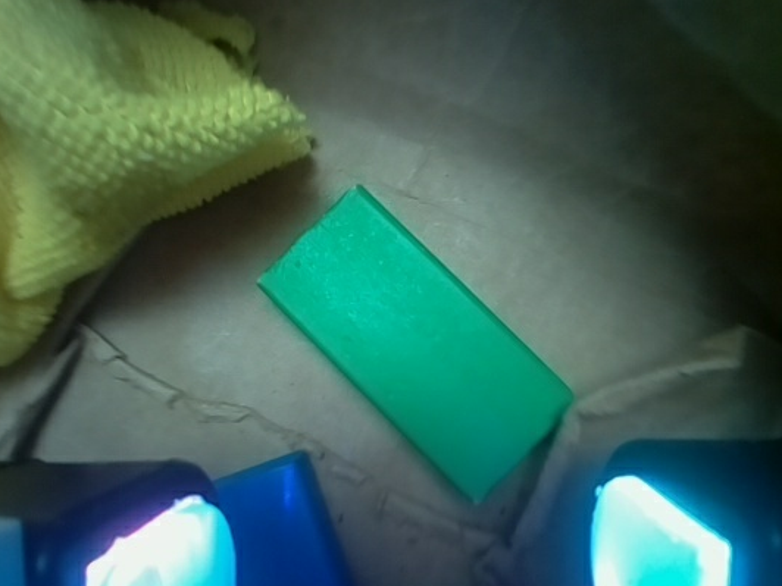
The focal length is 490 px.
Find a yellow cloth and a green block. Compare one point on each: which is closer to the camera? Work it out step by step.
Yellow cloth: at (94, 119), depth ≈ 5.7 cm
Green block: at (412, 337), depth ≈ 9.2 cm
Comparison: 5.7 < 9.2
Answer: yellow cloth
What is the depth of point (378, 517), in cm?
10.4
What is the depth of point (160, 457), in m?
0.105
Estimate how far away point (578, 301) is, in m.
0.105
